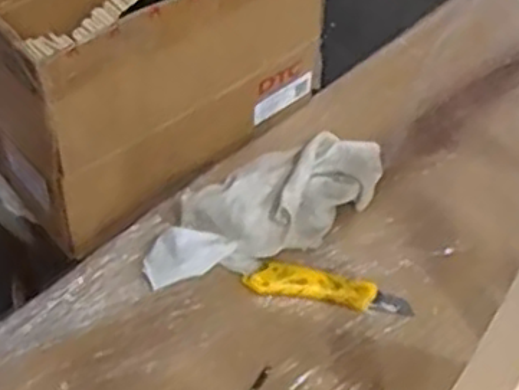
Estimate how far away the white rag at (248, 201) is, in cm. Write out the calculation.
Opposite edges: (142, 263), (383, 168)
Real size across the view ~ 28.7 cm
Size in the image = sqrt((383 - 142)**2 + (263 - 168)**2) = 259 px
Focal length ~ 830 px
Depth = focal length * real size / size in the image = 830 * 28.7 / 259 = 92.0 cm
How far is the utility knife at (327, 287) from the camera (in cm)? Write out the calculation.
Opposite edges: (241, 277), (410, 306)
Real size across the view ~ 17.9 cm
Size in the image = sqrt((410 - 241)**2 + (306 - 277)**2) = 171 px
Depth = focal length * real size / size in the image = 830 * 17.9 / 171 = 86.9 cm
